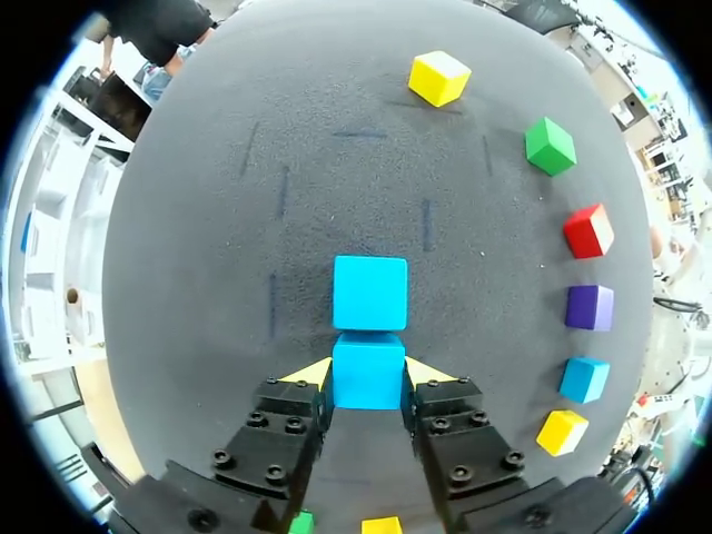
In this image, is the light blue cube near (367, 375) over 4.8cm away from the camera? (yes/no)
Yes.

At what distance from the camera does pixel (344, 70) appear? Answer in centimetres. Tell me briefly.
From the viewpoint of this photo, pixel (344, 70) is 13.5cm away.

Depth of pixel (335, 169) from the viewer? Answer in centimetres. Tell me briefly.
The estimated depth of pixel (335, 169) from the camera is 12.8cm.

Looking at this photo, what's the depth of pixel (167, 300)? Answer in centimetres. Tell me briefly.
In camera coordinates, pixel (167, 300) has a depth of 11.9cm.

Depth to pixel (429, 231), please. Answer in centimetres. Tell me briefly.
Pixel (429, 231) sits 12.7cm from the camera.

What depth would a depth sensor at the camera report for pixel (288, 316)? Answer in centimetres. Tell me briefly.
The z-distance from the camera to pixel (288, 316) is 12.1cm.

the depth at pixel (293, 115)? Answer in centimetres. Tell me briefly.
From where the picture was taken, pixel (293, 115) is about 13.1cm away.

What's the camera depth reading for pixel (399, 216)? Answer in centimetres. Tell me briefly.
Pixel (399, 216) appears at a camera distance of 12.7cm.

